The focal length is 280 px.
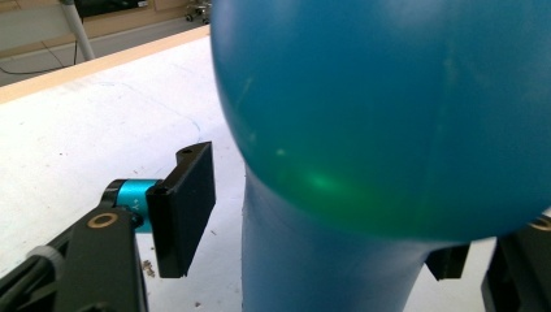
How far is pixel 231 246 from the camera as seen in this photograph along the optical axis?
176 millimetres

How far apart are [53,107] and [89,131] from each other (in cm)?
6.7

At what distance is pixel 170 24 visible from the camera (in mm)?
2428

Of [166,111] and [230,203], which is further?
[166,111]

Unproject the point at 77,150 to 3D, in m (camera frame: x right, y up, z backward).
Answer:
(-0.167, 0.004, -0.237)

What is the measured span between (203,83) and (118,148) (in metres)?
0.133

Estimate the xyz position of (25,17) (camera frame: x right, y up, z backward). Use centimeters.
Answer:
(-112.3, 62.1, -126.4)

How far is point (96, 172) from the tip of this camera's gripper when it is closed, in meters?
0.184

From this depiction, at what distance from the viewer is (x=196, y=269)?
0.538ft

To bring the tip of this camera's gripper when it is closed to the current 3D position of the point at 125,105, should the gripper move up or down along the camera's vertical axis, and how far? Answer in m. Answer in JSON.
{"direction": "up", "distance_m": 0.058}

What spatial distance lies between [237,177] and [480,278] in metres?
0.173

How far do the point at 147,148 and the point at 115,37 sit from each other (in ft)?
7.810

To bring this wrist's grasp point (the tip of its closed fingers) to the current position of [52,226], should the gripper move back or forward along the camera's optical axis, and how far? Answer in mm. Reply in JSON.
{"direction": "forward", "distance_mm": 68}

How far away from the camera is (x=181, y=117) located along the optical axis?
0.281 meters

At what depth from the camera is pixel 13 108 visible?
0.922 feet

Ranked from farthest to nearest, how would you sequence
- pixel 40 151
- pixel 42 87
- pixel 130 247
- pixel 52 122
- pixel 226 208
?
pixel 42 87
pixel 52 122
pixel 40 151
pixel 226 208
pixel 130 247

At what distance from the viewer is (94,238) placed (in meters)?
0.062

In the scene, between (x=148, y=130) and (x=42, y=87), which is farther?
(x=42, y=87)

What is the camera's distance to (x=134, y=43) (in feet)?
6.805

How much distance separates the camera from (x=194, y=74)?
35.5cm

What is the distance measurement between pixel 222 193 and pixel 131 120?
13.6 centimetres

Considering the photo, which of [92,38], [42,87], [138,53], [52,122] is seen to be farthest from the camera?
[92,38]

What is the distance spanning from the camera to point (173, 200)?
0.252ft

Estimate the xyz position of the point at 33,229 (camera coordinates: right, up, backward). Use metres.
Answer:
(-0.154, -0.048, -0.179)

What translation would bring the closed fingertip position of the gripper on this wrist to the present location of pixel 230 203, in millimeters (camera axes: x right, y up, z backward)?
(-42, -28, -90)

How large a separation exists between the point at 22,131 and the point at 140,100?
105 millimetres

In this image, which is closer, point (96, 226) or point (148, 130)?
point (96, 226)
